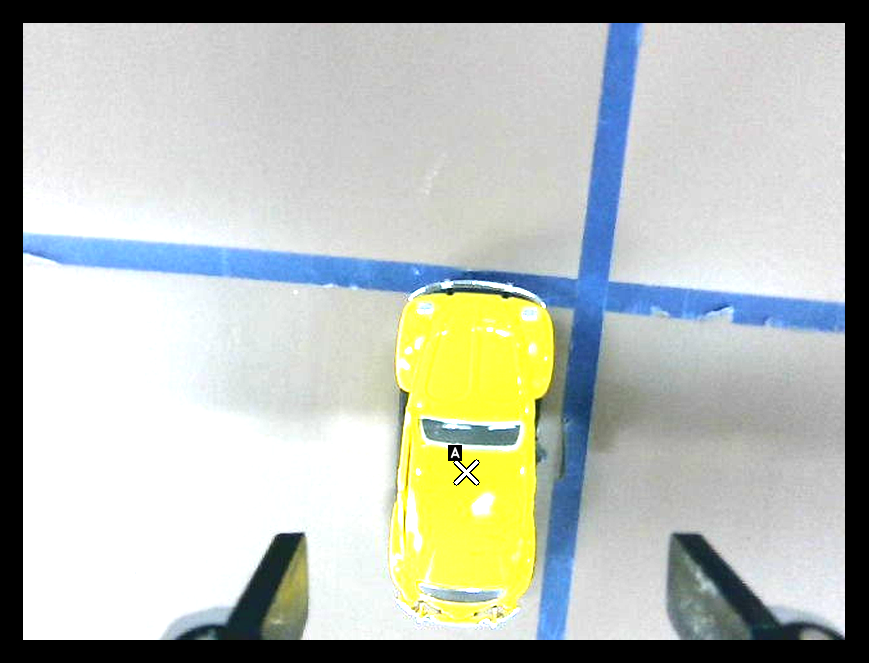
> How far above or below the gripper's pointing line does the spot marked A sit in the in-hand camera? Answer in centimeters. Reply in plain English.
A correction of 1.8 centimeters up.
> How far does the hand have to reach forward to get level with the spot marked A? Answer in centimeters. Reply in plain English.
About 0.8 centimeters.
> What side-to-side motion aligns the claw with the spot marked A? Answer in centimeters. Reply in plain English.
Around 0.4 centimeters left.
